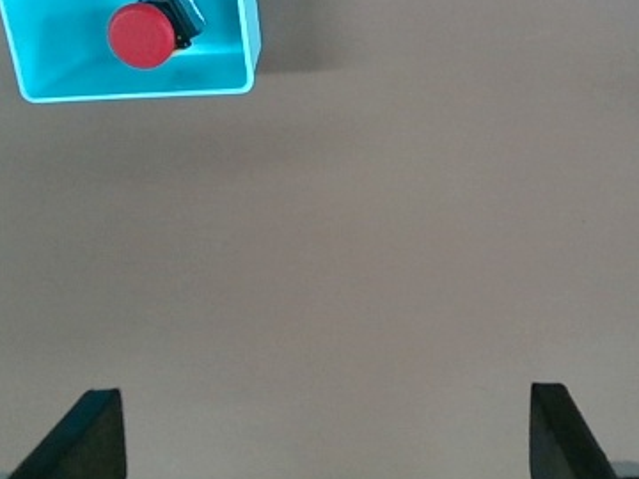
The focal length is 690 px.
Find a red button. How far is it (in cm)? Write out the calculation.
Location: (142, 36)
Edges: (109, 36), (174, 36)
Apparent size = 174 − 109 = 65 px
True size ≈ 3.7 cm
Distance from the camera = focal length × true size ÷ apparent size = 690 × 3.7 ÷ 65 = 39.3 cm
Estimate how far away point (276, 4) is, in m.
0.46
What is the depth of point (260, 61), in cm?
47.7
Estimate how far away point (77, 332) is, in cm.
56.1
